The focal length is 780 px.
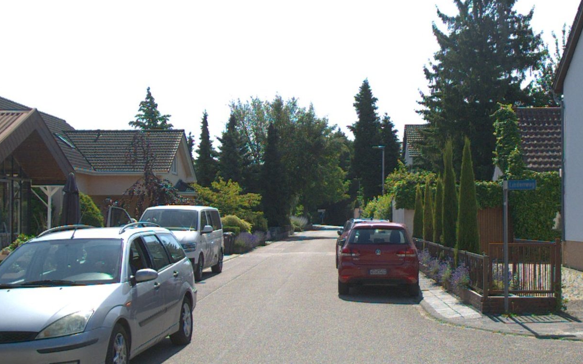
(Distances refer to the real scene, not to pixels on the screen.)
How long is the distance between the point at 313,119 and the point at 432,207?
149 ft

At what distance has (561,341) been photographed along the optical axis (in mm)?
9912

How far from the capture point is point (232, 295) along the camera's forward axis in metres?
16.5

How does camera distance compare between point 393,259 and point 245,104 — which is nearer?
point 393,259

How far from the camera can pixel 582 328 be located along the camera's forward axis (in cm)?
1098

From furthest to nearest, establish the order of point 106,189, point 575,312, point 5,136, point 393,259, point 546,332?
point 106,189, point 5,136, point 393,259, point 575,312, point 546,332

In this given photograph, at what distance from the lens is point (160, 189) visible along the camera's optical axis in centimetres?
3776

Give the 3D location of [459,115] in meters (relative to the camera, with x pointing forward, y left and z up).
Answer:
(52.64, -11.45, 4.34)

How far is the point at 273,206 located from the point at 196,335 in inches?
2046

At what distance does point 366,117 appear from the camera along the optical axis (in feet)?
223

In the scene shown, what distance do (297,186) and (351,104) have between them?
27.7 ft

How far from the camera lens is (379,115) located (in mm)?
68497

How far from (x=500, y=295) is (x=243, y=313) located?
4.48 m

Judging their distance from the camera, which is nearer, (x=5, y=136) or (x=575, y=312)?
(x=575, y=312)

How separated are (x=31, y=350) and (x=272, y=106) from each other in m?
57.3

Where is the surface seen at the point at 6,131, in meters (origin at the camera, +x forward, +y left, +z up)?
(22.94, 8.13, 1.38)

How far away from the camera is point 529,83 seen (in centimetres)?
5113

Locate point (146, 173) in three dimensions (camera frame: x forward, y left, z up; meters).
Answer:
(43.20, 7.91, 0.40)

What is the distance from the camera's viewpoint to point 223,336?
34.6 ft

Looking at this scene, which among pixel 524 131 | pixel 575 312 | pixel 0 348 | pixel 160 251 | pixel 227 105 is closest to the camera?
pixel 0 348

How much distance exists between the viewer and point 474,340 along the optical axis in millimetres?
10087

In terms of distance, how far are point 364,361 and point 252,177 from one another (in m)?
52.3

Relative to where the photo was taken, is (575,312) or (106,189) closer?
(575,312)
